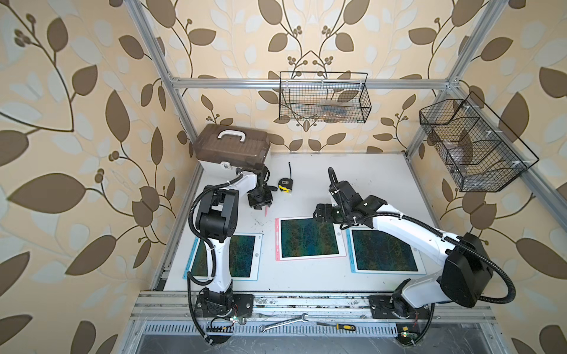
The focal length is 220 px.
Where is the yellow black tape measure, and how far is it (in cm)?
(285, 185), 107.1 cm
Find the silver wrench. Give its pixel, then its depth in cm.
(301, 318), 73.1 cm
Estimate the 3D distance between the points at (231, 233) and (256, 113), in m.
0.65
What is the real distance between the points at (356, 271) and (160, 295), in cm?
73.5
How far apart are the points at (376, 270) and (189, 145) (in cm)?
105.8
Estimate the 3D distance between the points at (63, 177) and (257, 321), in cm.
68.8
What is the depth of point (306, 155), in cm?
123.7
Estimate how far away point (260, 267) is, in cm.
85.0
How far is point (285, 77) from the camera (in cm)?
92.3
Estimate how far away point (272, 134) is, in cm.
118.1
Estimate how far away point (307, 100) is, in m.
0.98
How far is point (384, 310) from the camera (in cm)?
74.7
